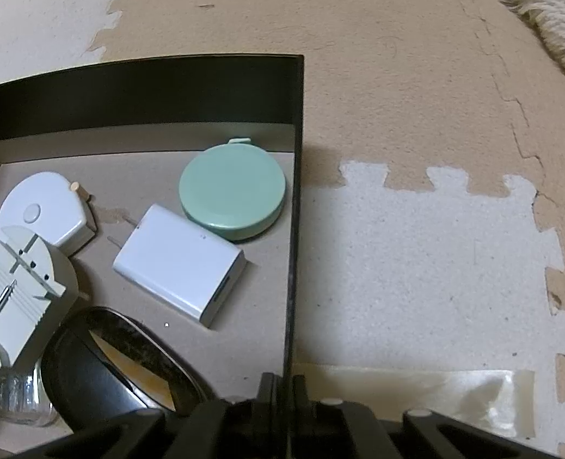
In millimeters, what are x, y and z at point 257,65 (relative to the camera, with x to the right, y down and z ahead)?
(-10, -67, 155)

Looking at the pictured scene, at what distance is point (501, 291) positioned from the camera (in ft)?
0.587

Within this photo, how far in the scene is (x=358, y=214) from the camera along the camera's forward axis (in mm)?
196

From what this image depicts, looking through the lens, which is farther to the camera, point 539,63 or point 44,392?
point 539,63

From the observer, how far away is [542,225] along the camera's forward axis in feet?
0.636

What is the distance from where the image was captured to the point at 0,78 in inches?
10.06

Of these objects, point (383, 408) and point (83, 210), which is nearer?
point (383, 408)

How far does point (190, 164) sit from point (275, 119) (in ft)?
0.148

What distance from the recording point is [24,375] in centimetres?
15.2

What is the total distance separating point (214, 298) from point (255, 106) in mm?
87

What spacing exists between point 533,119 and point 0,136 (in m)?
0.330

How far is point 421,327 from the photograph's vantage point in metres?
0.173

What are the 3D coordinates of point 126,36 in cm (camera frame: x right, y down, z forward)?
(-11.4, -14.6, 26.0)

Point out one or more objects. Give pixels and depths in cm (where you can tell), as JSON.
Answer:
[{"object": "mint round tape measure", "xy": [231, 191], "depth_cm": 18.2}, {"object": "small glass jar", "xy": [4, 395]}, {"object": "white charger", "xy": [182, 263], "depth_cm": 16.0}, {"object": "black oval case", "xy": [113, 368], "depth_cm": 13.7}, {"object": "clear plastic sheet", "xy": [440, 395]}, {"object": "black box", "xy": [113, 85], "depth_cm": 16.3}]

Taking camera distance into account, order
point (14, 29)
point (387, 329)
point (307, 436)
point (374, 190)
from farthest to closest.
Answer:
point (14, 29) > point (374, 190) > point (387, 329) > point (307, 436)

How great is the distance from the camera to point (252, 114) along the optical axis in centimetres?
18.2

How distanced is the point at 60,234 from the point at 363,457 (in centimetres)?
17.0

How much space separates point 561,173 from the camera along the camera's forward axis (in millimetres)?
209
